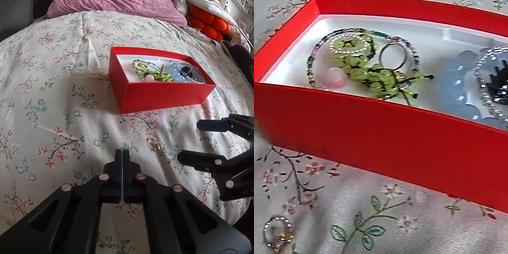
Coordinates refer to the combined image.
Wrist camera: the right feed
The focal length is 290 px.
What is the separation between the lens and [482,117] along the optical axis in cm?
12.3

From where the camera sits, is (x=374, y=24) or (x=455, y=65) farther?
(x=374, y=24)

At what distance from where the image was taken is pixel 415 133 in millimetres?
117

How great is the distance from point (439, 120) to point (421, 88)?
0.04 meters

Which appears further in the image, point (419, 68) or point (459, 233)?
point (419, 68)

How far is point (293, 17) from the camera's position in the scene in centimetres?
17.2

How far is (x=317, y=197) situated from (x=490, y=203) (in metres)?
0.09

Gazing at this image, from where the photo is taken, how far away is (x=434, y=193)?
0.14 metres

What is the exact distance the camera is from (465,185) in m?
0.13

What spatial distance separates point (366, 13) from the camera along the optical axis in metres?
0.18

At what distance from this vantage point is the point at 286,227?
0.471ft

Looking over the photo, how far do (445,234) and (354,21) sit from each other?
14.0 cm

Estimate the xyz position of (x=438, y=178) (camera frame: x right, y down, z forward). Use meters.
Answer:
(0.028, 0.024, 0.136)

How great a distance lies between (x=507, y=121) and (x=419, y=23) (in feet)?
0.29

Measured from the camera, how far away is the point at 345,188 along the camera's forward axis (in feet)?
0.49

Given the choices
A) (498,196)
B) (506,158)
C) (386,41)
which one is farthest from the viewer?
(386,41)

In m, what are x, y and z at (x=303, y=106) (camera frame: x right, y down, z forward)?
(-0.035, -0.010, 0.131)
